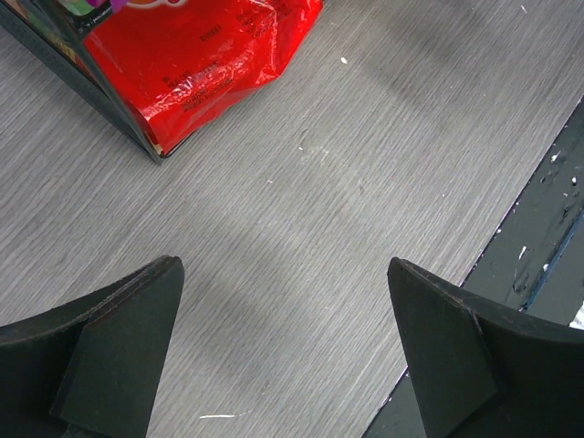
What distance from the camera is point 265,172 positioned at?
26.3 centimetres

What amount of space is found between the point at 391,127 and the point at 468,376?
0.236m

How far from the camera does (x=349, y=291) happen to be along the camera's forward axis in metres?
0.273

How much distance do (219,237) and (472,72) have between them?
0.257 meters

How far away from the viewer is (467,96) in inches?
12.06

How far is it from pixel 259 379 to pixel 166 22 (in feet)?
0.757

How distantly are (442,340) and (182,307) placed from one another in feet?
0.620

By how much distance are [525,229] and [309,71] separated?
0.753 ft

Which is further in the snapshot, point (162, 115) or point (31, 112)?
point (31, 112)

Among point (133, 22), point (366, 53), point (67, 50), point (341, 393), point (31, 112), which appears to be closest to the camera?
point (67, 50)

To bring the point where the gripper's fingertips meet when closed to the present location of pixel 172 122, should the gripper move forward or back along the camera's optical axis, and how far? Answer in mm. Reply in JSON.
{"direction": "forward", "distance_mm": 40}

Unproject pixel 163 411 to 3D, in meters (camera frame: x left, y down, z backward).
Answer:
(0.087, 0.128, -0.238)

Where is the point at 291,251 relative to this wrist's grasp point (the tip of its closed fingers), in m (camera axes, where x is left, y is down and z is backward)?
(-0.002, 0.004, -0.115)

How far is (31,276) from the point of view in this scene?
0.225m

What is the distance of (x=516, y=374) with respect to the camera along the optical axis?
67 millimetres

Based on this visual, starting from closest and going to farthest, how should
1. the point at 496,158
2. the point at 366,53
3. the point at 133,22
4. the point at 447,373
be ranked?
1. the point at 447,373
2. the point at 133,22
3. the point at 366,53
4. the point at 496,158

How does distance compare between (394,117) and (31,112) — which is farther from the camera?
(394,117)

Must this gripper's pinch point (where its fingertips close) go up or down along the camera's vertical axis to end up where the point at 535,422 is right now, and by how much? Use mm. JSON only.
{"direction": "down", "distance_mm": 19}

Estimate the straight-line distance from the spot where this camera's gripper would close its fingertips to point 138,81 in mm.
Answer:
117

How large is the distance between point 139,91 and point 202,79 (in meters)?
0.033

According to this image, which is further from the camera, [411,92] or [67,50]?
[411,92]

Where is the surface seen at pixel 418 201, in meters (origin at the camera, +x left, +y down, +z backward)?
(-0.102, -0.016, -0.290)

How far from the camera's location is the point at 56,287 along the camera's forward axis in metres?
0.228

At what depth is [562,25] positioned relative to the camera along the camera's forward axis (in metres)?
0.334

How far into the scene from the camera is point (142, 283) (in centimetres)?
10.9

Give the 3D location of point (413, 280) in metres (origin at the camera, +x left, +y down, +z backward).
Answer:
(-0.041, 0.020, -0.121)

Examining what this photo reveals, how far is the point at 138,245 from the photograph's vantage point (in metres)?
0.241
